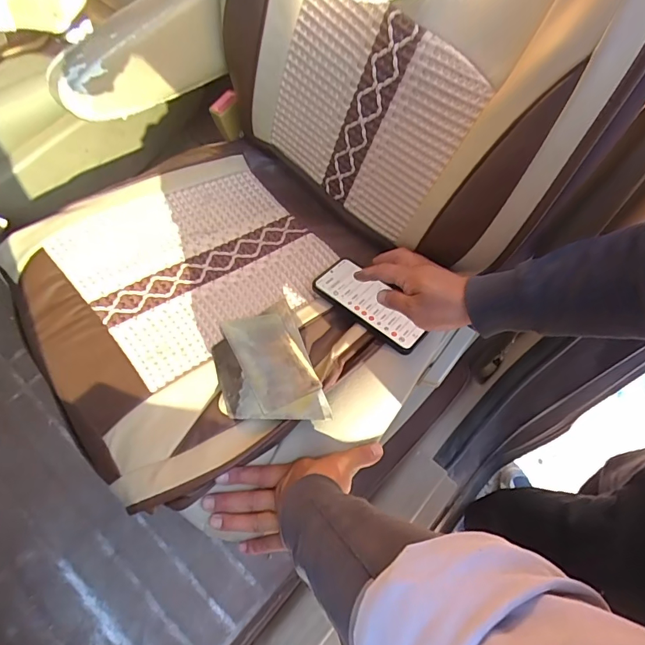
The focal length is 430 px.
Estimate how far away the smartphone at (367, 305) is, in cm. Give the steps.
Opposite edges: (325, 270), (420, 340)
True span across the line of sight ≈ 15.9 cm
Span in the image = sqrt((420 - 325)^2 + (340 - 270)^2) = 118 px
Depth = focal length * true span / span in the image = 430 * 15.9 / 118 = 57.9 cm
